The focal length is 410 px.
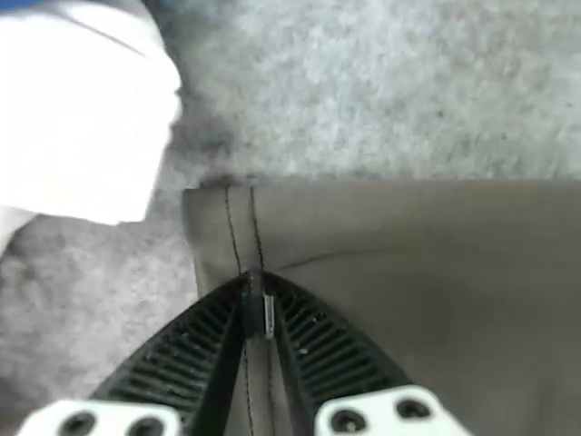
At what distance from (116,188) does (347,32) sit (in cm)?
7.1

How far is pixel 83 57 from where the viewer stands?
0.082 metres

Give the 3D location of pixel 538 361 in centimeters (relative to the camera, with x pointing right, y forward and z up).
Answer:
(7.7, 12.3, -4.3)

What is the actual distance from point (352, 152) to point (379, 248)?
0.028 meters

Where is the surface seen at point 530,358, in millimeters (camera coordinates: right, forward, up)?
(74, 123, -43)

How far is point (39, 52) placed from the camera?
0.082m

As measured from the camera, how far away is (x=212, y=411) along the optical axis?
0.281ft

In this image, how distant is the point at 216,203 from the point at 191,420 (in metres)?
0.056

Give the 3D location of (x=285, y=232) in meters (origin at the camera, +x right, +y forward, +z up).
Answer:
(0.001, 0.114, -0.005)

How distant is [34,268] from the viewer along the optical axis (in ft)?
0.399

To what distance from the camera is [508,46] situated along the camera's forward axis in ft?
0.360

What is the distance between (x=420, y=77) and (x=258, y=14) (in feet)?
0.151

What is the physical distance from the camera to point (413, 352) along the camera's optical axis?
12.2 centimetres

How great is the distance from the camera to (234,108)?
0.112 meters

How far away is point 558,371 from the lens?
0.406 feet

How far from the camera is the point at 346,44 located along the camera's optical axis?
0.109 meters

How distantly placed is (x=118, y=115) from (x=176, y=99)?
0.039 feet

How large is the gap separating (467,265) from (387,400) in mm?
56
